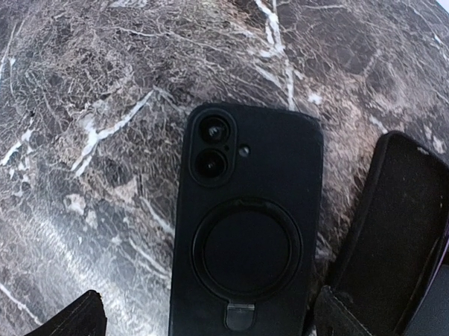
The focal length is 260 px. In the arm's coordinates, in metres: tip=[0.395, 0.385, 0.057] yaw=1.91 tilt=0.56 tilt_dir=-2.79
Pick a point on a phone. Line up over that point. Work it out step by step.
Phone: at (215, 160)
Where the gripper would land: (211, 286)
Offset right in the image ~ 0.002 m
Offset up in the image ~ 0.064 m
Image right, in the arm's axes = (cos(yaw), sin(yaw)) = (cos(1.91), sin(1.91)) = (-0.333, 0.943)
Image up, in the arm's axes = (-sin(yaw), cos(yaw)) = (-0.943, -0.333)
Move = offset right * image right + offset up * image up = 0.002 * (-0.333, 0.943) + 0.064 * (-0.943, -0.333) = (-0.061, -0.019) m
Target = tip + move = (0.395, 0.385) + (-0.061, -0.019) = (0.334, 0.366) m
Length of the move = sqrt((-0.061)**2 + (-0.019)**2) = 0.064 m
Lined up before moving (within 0.02 m)? 0.064 >= 0.02, so no
